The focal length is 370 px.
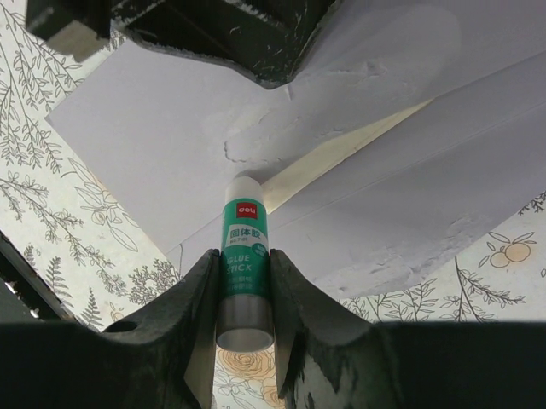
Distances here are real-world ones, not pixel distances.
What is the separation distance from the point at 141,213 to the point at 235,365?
0.122 meters

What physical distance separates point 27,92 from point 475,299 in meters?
0.245

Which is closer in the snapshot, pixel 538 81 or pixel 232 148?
pixel 538 81

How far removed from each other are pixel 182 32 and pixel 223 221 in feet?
0.254

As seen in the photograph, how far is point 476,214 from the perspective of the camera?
0.166 metres

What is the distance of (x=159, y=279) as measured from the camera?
0.722 feet

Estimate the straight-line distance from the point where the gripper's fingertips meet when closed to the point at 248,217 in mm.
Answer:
15

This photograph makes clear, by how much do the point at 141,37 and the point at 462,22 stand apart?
11.1 cm

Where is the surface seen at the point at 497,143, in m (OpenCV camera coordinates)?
(0.088, -0.024, 0.151)

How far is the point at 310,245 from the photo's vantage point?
189 mm

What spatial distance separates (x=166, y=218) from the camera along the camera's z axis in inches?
7.77

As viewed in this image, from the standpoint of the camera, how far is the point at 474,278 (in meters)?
0.181

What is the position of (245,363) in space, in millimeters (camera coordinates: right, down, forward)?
(-19, 105, 241)

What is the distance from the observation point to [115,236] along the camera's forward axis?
211 mm

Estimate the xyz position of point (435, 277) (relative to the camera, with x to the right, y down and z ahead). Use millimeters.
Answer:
(79, 36, 184)

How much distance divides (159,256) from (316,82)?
0.131m

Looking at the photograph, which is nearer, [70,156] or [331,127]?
[331,127]

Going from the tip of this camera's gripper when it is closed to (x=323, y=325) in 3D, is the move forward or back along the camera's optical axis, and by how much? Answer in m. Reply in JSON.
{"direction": "back", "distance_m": 0.076}

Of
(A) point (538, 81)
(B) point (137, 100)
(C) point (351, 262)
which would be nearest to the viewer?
(A) point (538, 81)

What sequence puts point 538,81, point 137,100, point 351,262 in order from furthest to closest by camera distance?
point 351,262 → point 137,100 → point 538,81

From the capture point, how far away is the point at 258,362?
239 millimetres

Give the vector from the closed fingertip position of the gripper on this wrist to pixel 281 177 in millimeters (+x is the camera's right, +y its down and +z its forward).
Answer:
(15, -32, 25)

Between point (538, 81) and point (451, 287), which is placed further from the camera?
point (451, 287)

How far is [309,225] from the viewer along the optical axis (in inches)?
7.21

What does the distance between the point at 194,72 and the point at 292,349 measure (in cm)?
12.5

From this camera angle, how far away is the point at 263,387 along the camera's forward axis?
0.819 feet

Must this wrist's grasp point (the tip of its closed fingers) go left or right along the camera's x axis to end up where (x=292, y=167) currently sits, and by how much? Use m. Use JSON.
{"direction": "right", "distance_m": 0.020}
